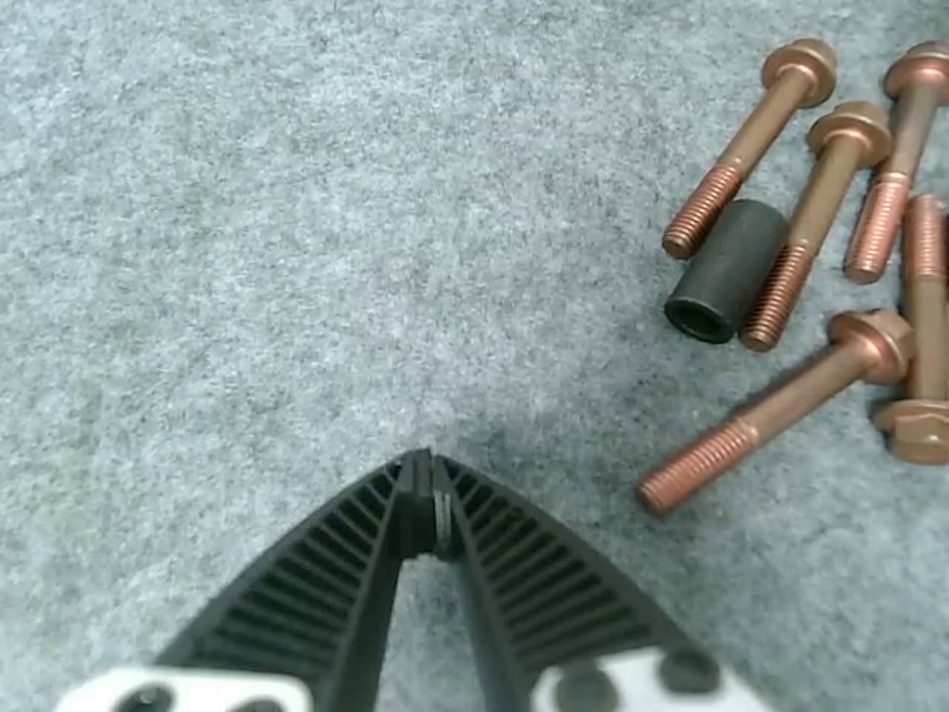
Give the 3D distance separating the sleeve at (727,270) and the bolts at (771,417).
I'd say 1.4 inches.
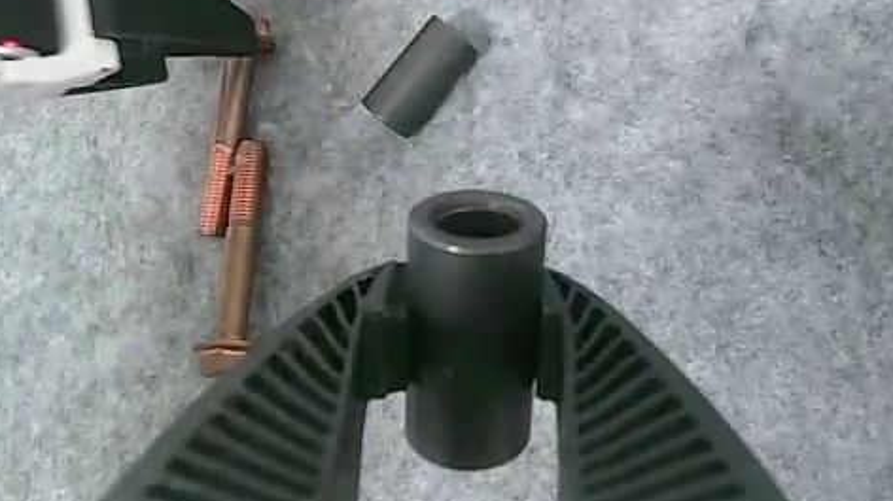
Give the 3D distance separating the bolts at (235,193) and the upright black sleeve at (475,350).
I'd say 6.8 inches.
